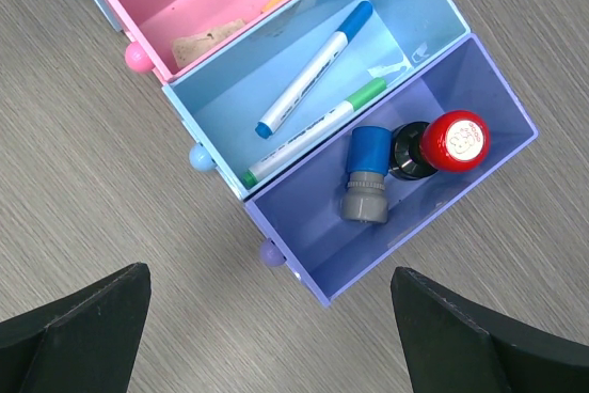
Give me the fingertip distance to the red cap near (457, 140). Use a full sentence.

The distance from the fingertips to the red cap near (457, 140) is 15.1 cm.

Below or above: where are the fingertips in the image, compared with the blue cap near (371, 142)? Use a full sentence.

The fingertips appear below the blue cap near (371, 142) in the image.

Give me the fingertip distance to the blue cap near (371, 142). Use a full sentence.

The distance from the fingertips to the blue cap near (371, 142) is 16.4 cm.

